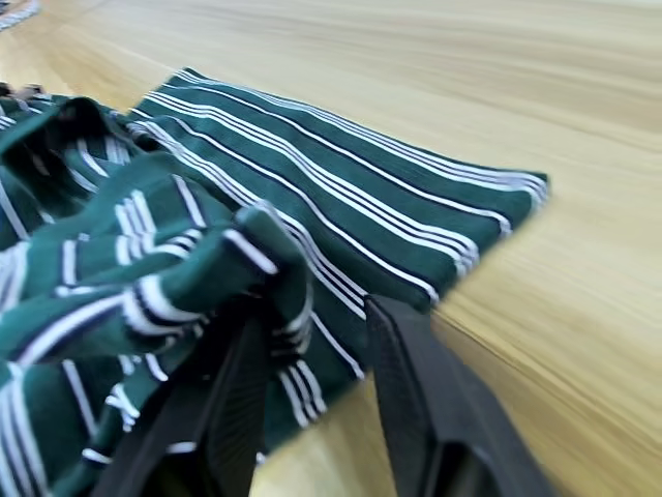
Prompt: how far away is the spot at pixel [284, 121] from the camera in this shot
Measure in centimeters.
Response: 19.7 centimeters

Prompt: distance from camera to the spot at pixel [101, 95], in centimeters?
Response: 31.0 centimeters

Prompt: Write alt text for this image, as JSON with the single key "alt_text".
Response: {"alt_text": "Dark gripper fingers at a crumpled green cloth with white and navy stripes, lying on a light wood-grain surface."}

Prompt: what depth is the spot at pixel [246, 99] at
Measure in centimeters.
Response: 22.7 centimeters

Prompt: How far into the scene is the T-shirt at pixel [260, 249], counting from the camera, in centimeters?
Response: 7.4 centimeters

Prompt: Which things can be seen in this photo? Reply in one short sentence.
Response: A striped green cloth, a pair of dark gripper fingers and a pale wood-grain surface are in view.

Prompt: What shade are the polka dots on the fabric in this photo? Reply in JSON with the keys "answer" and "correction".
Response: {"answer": null, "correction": "The fabric has stripes, not polka dots."}

